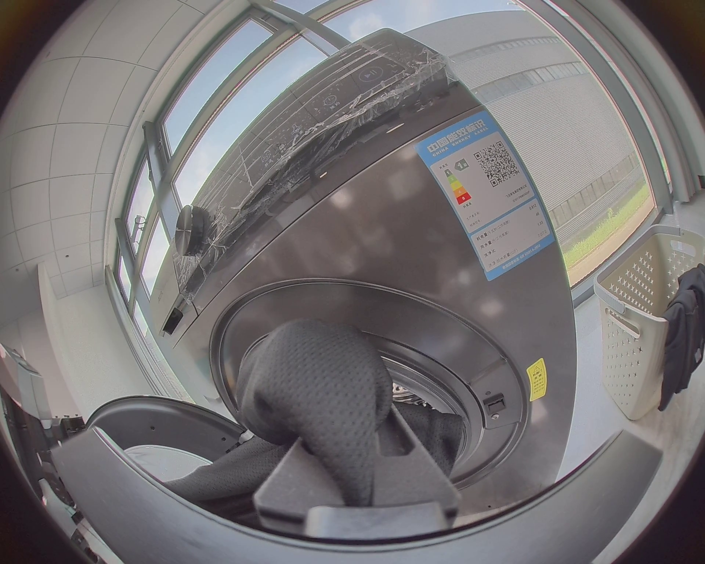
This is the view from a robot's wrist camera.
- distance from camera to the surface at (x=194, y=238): 6.7 in
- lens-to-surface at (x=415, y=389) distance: 6.5 in
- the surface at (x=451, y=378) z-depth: 6.2 in
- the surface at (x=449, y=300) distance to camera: 5.3 in
